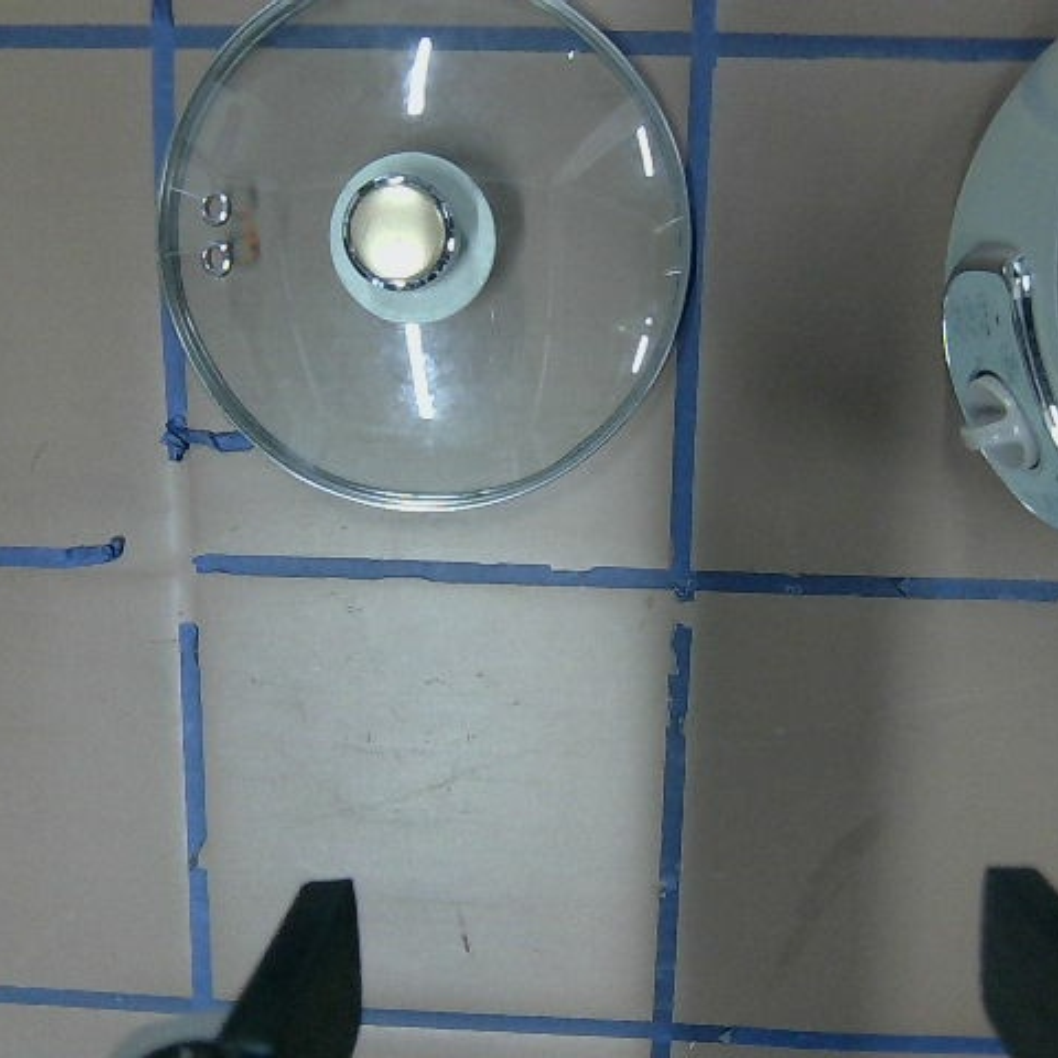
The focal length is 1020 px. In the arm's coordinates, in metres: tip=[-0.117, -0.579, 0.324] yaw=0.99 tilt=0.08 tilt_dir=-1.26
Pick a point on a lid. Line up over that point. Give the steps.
Lid: at (424, 245)
Spot straight below the gripper: (643, 540)
Error right in the image ≈ -0.086 m
Error up in the image ≈ 0.129 m
Image right, in the arm's axes = (cos(yaw), sin(yaw)) = (cos(0.99), sin(0.99)) = (0.549, 0.836)
Image up, in the arm's axes = (-sin(yaw), cos(yaw)) = (-0.836, 0.549)
Move = error right × image right + error up × image up = -0.086 × (0.549, 0.836) + 0.129 × (-0.836, 0.549) = (-0.155, -0.001) m
Target = tip + move = (-0.117, -0.579) + (-0.155, -0.001) = (-0.272, -0.580) m
Distance to move = √((-0.155)² + (-0.001)²) = 0.155 m
Lined up to begin with (within 0.02 m)? 0.155 ≥ 0.02, so no
